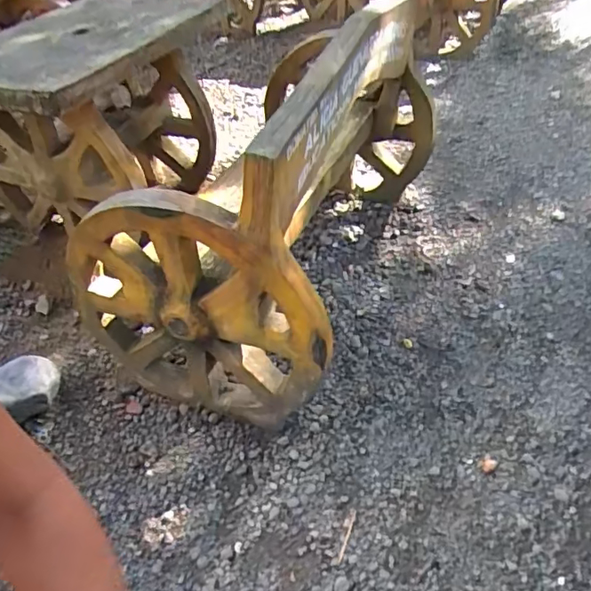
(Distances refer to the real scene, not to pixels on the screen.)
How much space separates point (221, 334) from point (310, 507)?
45.0cm

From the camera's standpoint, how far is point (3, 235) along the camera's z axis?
210.1 cm

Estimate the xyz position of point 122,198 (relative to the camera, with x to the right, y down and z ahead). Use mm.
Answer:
(-356, -199, 1106)

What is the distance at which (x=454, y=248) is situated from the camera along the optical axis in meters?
1.972

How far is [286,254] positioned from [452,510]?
69.7 centimetres

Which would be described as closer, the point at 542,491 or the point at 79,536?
the point at 79,536

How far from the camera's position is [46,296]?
185.9cm

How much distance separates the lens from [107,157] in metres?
1.620

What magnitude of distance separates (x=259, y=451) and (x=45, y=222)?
1.250 meters

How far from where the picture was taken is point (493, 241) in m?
1.978

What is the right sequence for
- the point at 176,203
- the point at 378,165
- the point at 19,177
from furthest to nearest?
the point at 378,165 > the point at 19,177 > the point at 176,203

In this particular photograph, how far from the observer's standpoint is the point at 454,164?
2417 mm

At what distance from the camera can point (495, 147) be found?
2490 millimetres

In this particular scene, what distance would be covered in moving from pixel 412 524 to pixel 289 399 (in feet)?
1.276

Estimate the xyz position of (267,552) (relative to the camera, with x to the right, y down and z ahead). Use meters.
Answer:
(-0.063, 0.561, 1.198)

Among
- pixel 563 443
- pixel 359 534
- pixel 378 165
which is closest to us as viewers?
pixel 359 534

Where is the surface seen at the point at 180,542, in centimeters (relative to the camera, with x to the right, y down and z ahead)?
(-25.5, 54.8, 121.3)

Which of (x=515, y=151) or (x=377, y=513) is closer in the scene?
(x=377, y=513)

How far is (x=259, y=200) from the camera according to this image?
40.20 inches

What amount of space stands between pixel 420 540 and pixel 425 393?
41.2 centimetres

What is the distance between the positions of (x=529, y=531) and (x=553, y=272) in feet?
3.072

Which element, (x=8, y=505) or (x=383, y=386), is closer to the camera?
(x=8, y=505)

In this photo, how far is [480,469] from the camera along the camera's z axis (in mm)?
1319
